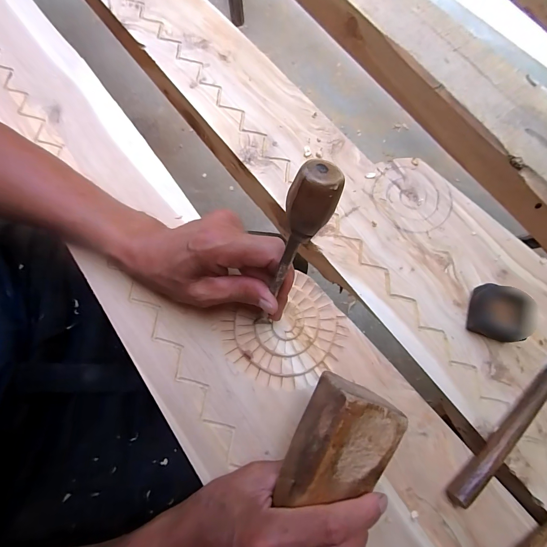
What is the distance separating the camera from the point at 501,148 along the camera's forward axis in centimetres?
39.8

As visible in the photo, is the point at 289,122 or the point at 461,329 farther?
the point at 289,122

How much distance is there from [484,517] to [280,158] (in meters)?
0.409

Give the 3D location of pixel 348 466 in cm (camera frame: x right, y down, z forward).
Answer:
(5.4, 13.9, 23.0)

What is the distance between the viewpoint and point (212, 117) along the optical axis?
395 mm

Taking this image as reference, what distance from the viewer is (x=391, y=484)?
0.288m

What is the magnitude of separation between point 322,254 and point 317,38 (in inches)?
49.26

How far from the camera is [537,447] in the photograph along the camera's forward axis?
30.4 centimetres

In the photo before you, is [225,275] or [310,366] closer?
[225,275]

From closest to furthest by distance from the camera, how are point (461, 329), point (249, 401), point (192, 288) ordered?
point (192, 288), point (249, 401), point (461, 329)

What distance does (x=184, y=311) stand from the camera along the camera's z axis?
0.322 metres

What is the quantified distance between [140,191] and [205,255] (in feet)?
0.564

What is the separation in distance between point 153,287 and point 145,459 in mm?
214

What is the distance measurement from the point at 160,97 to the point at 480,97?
3.298 ft

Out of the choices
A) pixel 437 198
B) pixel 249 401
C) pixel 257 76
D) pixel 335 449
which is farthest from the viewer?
pixel 257 76

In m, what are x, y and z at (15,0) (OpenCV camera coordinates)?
(-0.349, -0.370, 0.432)

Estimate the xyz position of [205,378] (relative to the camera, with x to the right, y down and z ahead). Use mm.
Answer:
(-65, 100, 304)

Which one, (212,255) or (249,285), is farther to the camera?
(249,285)

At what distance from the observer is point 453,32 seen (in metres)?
0.441

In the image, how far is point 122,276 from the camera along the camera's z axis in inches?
12.87

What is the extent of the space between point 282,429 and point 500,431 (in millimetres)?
203

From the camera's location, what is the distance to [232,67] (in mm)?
423

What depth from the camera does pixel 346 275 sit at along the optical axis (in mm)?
344
